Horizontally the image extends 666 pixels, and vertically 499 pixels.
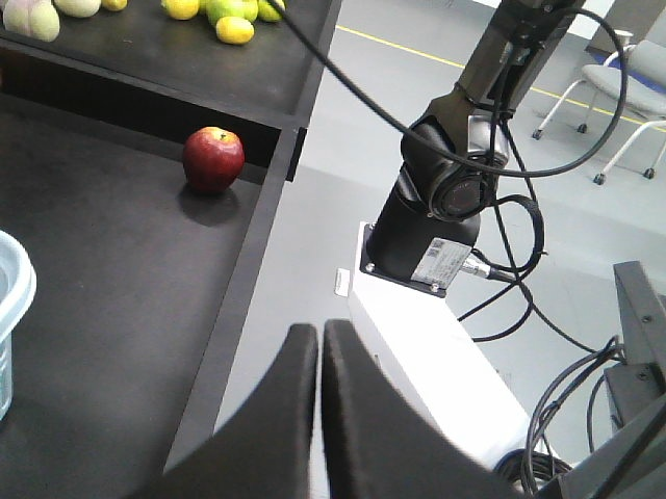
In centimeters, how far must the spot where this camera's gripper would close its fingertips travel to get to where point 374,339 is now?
35.4

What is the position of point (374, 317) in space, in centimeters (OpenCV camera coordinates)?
(4.6, 8.1, 47.2)

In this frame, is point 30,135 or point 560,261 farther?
point 560,261

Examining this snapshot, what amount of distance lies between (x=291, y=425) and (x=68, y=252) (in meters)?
0.545

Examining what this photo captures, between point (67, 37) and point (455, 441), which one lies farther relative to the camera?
point (67, 37)

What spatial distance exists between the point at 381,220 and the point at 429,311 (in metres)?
0.101

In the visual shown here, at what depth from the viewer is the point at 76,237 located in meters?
0.569

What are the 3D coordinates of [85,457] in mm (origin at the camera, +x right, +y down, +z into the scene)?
(-182, 174, 394)

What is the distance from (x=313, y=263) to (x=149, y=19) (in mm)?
896

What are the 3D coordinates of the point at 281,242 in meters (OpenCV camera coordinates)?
(-0.143, 0.045, 1.735)

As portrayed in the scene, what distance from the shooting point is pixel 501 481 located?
2.45 inches

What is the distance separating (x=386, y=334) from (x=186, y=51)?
2.493ft

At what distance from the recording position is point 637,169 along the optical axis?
304.2 centimetres

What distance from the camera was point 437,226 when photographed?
0.473 meters

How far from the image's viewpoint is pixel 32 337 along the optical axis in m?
0.462

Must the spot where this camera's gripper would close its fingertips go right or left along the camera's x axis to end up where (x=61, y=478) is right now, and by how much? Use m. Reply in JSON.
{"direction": "left", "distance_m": 0.192}

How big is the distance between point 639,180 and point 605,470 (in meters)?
3.108

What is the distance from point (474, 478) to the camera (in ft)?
0.204

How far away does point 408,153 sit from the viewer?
1.598ft

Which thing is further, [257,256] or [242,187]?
[242,187]

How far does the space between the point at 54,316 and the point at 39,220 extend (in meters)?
0.144

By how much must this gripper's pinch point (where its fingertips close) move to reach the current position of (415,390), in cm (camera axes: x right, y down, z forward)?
(7.5, 10.1, 30.0)

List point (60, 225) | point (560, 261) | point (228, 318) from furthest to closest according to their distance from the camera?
point (560, 261) > point (60, 225) > point (228, 318)

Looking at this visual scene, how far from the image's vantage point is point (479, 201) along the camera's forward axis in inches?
17.71

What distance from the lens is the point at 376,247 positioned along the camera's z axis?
52.7 cm

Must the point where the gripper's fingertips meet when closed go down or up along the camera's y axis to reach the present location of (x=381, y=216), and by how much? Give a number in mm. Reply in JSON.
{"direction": "up", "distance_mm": 43}

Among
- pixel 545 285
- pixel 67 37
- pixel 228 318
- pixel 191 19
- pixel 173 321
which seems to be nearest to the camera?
pixel 228 318
